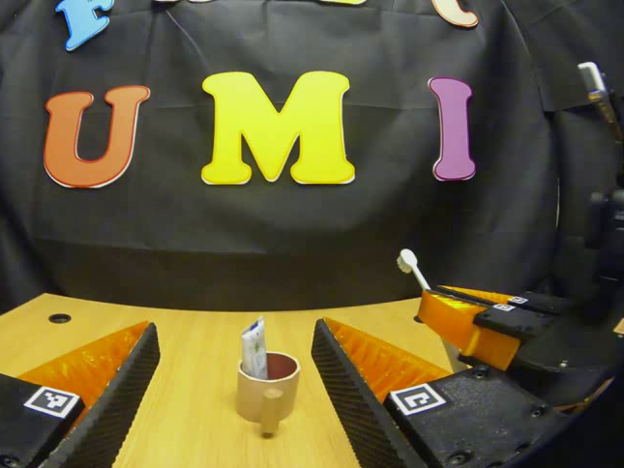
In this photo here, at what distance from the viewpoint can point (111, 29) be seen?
0.499 metres

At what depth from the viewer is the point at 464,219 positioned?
0.750 meters

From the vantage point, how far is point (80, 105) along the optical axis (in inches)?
20.21

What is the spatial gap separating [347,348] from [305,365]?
384 millimetres

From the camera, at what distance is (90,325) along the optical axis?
0.466 m

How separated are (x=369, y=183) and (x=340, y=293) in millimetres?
290

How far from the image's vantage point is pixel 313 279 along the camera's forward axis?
0.687 metres

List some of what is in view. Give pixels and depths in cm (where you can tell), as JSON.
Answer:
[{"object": "white toothbrush", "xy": [411, 269]}, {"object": "white toothpaste tube", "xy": [255, 347], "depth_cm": 31.4}, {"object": "wooden desktop", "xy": [194, 445]}, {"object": "beige cup", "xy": [266, 394], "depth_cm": 27.7}]

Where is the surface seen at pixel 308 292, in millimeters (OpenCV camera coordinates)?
(-5, 150, 691)

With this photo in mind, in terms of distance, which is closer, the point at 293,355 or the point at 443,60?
the point at 293,355

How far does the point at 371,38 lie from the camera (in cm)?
64.8

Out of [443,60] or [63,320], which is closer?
[63,320]

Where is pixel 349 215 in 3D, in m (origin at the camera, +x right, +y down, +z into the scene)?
(0.083, -0.045, 0.672)

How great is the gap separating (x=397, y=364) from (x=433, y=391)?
0.031m

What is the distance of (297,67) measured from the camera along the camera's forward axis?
0.613m

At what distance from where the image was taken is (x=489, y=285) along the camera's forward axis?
0.758 metres

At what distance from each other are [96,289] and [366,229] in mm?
641

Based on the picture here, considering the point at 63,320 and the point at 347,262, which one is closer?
the point at 63,320
